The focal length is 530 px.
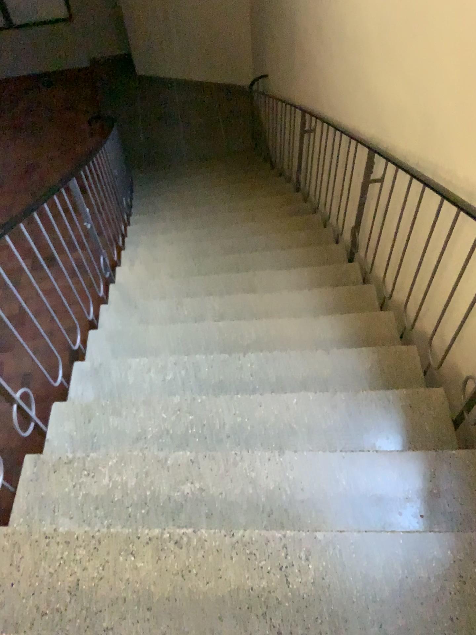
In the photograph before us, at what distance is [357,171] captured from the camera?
3.35m

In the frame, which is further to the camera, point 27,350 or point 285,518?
point 27,350

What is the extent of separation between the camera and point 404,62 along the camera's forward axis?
2520 millimetres

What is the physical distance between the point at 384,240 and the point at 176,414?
1536mm

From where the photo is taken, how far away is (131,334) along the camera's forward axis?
2826 millimetres

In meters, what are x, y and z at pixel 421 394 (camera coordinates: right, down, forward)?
(0.76, 0.34, 2.18)

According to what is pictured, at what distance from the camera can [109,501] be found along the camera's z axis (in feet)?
5.79

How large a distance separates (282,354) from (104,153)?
2.19 m

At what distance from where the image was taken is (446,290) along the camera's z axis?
2.37m

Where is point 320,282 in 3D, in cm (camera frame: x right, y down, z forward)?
(51, -17, 327)

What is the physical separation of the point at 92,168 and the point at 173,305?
1114mm

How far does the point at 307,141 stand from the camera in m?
4.64

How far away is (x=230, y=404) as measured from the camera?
2.22 metres

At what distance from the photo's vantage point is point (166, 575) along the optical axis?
1.51 m

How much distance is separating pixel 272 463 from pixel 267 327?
3.37ft

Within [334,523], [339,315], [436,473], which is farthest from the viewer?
[339,315]

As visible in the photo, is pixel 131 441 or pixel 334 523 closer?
pixel 334 523

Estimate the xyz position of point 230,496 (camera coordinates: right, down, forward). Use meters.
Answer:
(-0.02, 0.61, 1.75)

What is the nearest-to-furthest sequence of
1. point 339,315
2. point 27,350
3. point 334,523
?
1. point 334,523
2. point 27,350
3. point 339,315

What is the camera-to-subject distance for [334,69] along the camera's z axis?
12.0 feet

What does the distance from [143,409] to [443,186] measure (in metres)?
1.61

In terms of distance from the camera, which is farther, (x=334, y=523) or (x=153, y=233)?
(x=153, y=233)

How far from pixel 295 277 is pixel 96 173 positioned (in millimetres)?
1488
